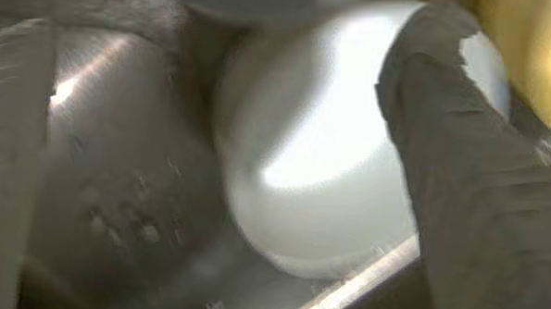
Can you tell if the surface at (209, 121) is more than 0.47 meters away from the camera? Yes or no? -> No
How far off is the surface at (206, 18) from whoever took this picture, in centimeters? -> Around 24.4 centimeters
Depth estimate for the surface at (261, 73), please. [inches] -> Around 10.1 inches
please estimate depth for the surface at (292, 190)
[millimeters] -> Around 298 millimeters
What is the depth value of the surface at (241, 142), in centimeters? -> Around 26.8 centimeters
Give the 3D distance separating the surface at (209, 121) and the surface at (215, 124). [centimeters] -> Around 0.4 centimeters
